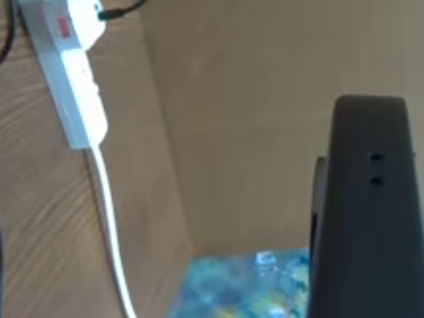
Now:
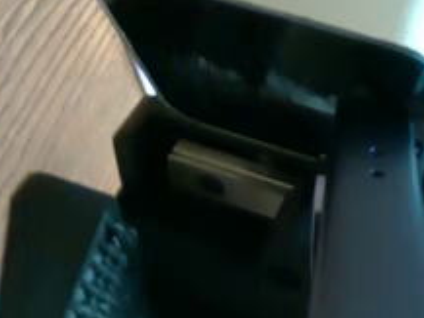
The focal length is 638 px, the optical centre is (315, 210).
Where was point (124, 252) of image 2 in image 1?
moved
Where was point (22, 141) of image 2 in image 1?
[24, 316]
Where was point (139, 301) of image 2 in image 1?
moved
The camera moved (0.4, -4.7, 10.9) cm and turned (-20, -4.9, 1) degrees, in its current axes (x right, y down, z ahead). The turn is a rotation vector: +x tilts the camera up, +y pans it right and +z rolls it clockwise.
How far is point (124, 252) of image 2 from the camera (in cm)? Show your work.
Same point in image 1: it moved, so can't triangulate
Estimated depth ≈ 12.6 cm
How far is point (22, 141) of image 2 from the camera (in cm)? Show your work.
Same point in image 1: (24, 316)
Lens distortion: small
Corrected for the turn = (24, 316) rotated by (20, 4.9, -1) degrees = (87, 96)
Parallax in x = 87 - 22 = 65 px
Pixels from centre = 87 - 315 = -228 px
Depth = (focal length * move right - pixels from centre * move ahead) / parallax = (638 * 0.4 - (-228) * 10.9) / 65 = (255.2 - (-2485.2)) / 65 = 2740.4 / 65 = 42.2 cm
